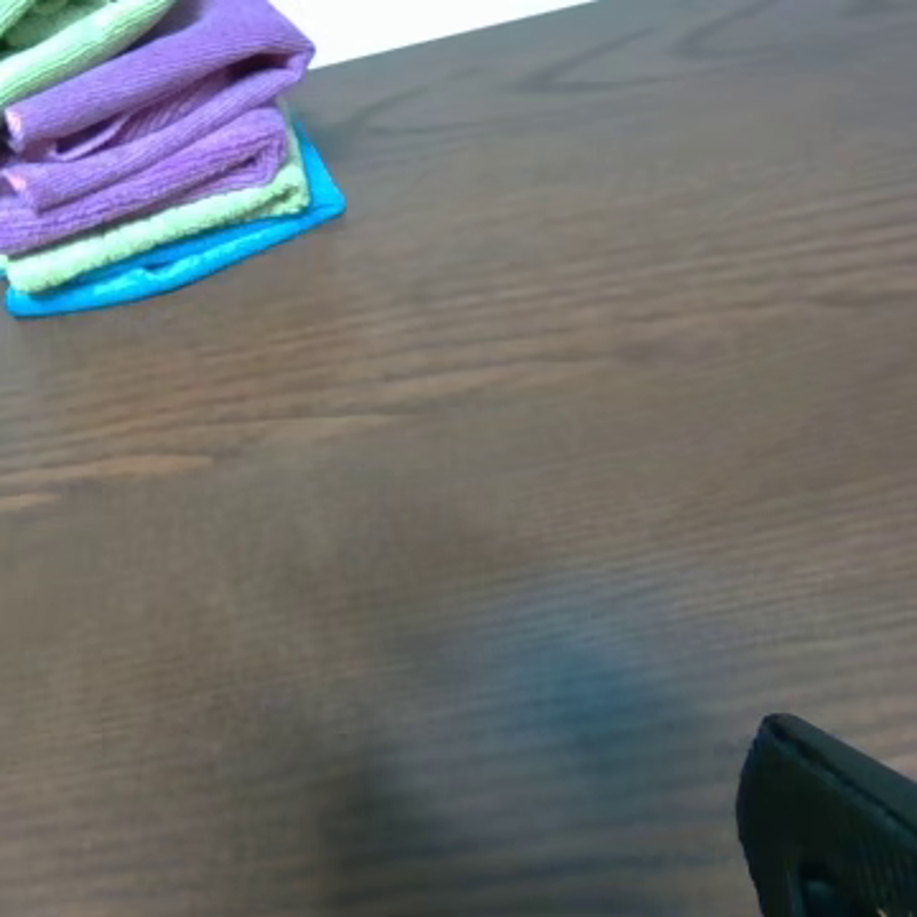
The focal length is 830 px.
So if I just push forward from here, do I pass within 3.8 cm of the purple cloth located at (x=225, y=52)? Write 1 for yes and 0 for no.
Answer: 0
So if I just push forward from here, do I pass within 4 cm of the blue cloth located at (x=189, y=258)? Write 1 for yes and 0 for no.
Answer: 0
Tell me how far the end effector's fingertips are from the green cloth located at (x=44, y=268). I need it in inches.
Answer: 13.4 in
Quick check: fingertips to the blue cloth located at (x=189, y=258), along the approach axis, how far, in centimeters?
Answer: 33.1 cm
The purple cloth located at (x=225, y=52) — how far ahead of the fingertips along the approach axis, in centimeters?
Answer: 32.2 cm
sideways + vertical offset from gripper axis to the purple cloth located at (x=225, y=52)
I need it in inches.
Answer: left 2.1 in and up 2.9 in
